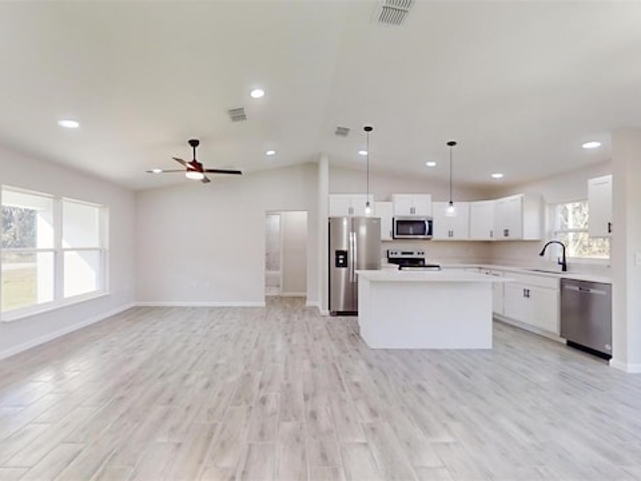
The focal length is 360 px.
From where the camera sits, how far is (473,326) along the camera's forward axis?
4789mm

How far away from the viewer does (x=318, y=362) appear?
13.3ft

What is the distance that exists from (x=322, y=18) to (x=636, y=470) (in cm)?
358

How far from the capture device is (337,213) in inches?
279

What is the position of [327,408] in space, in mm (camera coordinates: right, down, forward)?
(47, 1353, 2943)

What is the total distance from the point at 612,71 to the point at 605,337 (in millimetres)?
2848

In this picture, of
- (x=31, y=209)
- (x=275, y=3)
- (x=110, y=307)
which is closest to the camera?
(x=275, y=3)

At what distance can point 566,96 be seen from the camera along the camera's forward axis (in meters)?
3.54

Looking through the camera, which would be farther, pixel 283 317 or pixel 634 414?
pixel 283 317

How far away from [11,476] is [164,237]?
5819mm

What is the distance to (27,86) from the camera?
2.72 m

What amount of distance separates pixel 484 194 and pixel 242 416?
22.4ft

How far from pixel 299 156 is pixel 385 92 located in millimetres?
3299

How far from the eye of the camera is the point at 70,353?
4.12 metres

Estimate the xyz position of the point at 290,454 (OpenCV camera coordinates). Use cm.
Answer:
(-20, 135, 227)

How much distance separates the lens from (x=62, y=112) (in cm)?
330

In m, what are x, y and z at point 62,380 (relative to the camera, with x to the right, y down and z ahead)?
(-2.49, 1.34, 3.30)

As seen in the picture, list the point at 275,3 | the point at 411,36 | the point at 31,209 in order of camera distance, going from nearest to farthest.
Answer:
the point at 275,3
the point at 411,36
the point at 31,209

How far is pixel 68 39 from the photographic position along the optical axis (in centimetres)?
229

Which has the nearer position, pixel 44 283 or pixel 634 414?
pixel 634 414

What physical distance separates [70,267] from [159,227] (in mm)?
2148

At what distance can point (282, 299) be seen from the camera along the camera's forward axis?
8570 millimetres

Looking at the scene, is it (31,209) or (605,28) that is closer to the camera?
(605,28)
